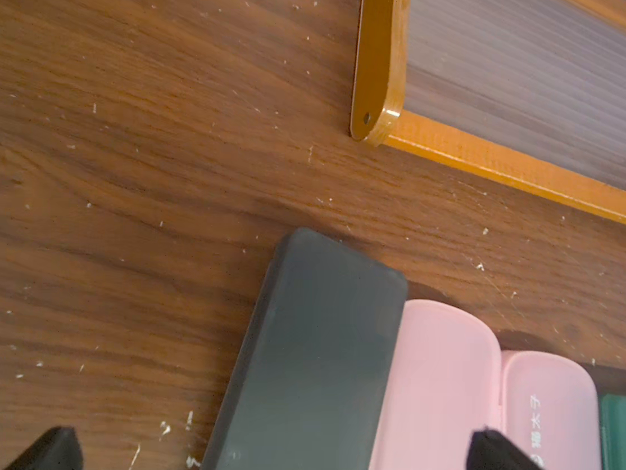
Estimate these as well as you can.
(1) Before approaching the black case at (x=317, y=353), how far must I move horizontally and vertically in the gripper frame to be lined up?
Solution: Shift 1.5 cm right and 4.1 cm down.
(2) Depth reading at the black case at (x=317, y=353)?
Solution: I'd say 17.3 cm.
